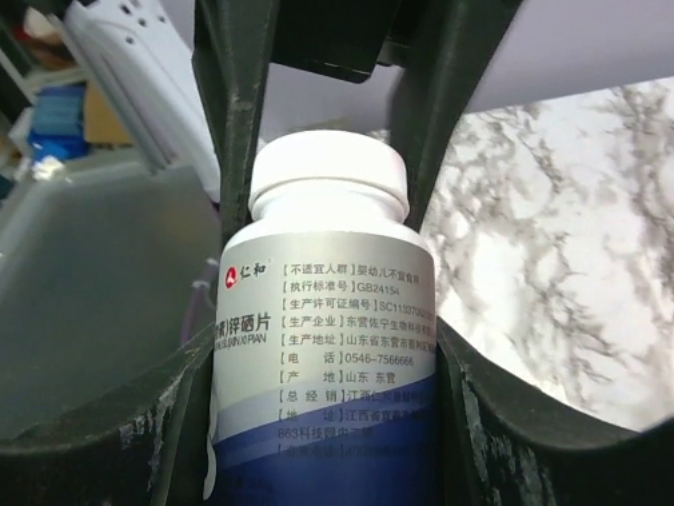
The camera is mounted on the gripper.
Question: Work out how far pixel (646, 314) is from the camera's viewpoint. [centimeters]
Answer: It's roughly 45.9 cm from the lens.

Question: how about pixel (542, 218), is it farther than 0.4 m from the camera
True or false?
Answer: True.

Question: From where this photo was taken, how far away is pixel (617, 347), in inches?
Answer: 17.6 in or so.

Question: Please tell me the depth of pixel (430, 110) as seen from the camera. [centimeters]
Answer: I'd estimate 13.6 cm.

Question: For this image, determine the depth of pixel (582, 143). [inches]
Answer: Pixel (582, 143) sits about 24.6 in away.

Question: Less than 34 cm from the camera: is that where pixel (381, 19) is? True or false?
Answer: True.

